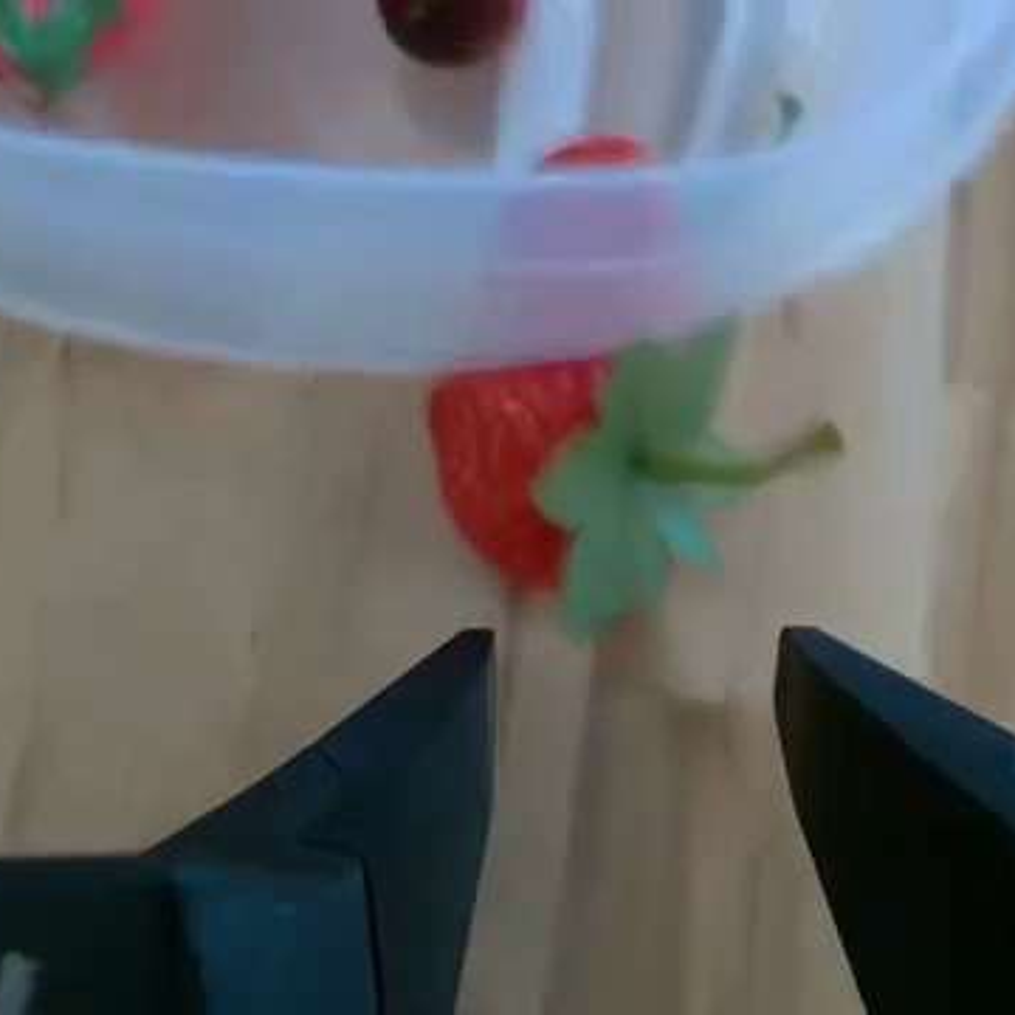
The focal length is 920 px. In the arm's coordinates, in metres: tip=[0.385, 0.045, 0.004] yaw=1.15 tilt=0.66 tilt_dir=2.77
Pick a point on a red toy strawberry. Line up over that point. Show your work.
Red toy strawberry: pixel (500, 463)
Where the gripper would land: (631, 688)
Gap right in the picture ~ -0.016 m
Gap up in the picture ~ 0.024 m
Picture right, in the arm's axes = (cos(yaw), sin(yaw)) = (cos(1.15), sin(1.15)) = (0.408, 0.913)
Picture up, in the arm's axes = (-sin(yaw), cos(yaw)) = (-0.913, 0.408)
Move = gap right * picture right + gap up * picture up = -0.016 * (0.408, 0.913) + 0.024 * (-0.913, 0.408) = (-0.028, -0.005) m
Goal = tip + move = (0.385, 0.045) + (-0.028, -0.005) = (0.357, 0.040) m
Distance to move = sqrt((-0.028)**2 + (-0.005)**2) = 0.028 m
Lined up already (within 0.02 m)? 0.028 >= 0.02, so no
